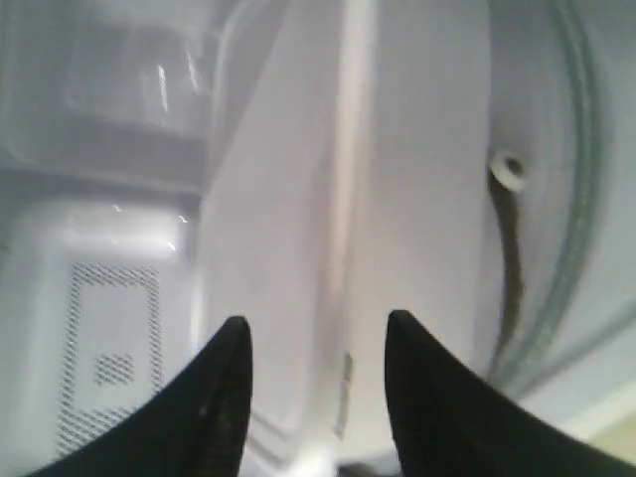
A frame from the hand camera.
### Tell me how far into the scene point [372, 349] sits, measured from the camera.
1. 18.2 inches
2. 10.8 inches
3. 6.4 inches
3.

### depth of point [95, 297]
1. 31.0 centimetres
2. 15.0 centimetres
1.

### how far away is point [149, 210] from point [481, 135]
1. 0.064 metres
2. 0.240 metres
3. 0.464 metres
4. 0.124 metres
2.

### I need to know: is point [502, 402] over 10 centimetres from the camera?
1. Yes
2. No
2.

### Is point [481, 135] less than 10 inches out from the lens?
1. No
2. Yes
2.

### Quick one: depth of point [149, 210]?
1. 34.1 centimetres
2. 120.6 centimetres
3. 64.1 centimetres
1.

